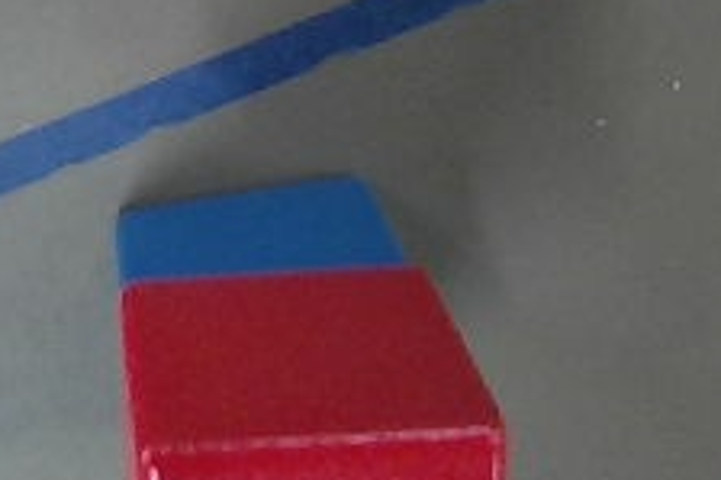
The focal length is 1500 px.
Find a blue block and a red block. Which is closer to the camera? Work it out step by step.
Blue block: pixel (307, 227), depth: about 27.0 cm
Red block: pixel (313, 413), depth: about 20.1 cm
Compare the depths: 20.1 < 27.0
Closer to the camera: red block
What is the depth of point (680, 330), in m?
0.305
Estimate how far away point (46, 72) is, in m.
0.273
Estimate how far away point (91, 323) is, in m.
0.292
